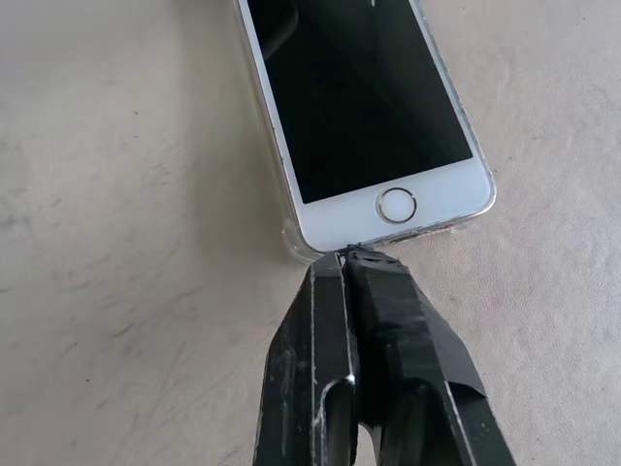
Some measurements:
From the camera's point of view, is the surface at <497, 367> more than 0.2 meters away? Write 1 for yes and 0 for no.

0

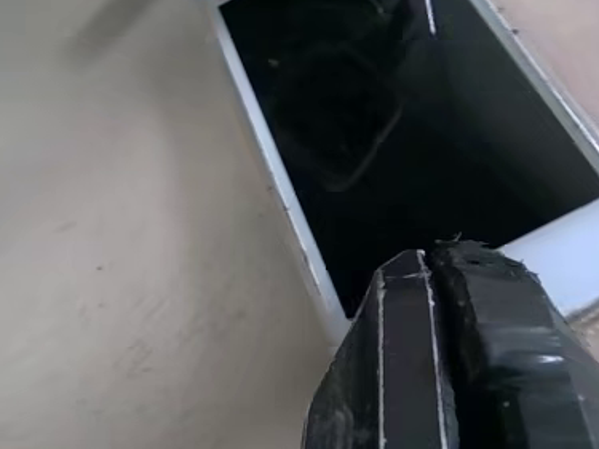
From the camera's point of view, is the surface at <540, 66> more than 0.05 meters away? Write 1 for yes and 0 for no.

1

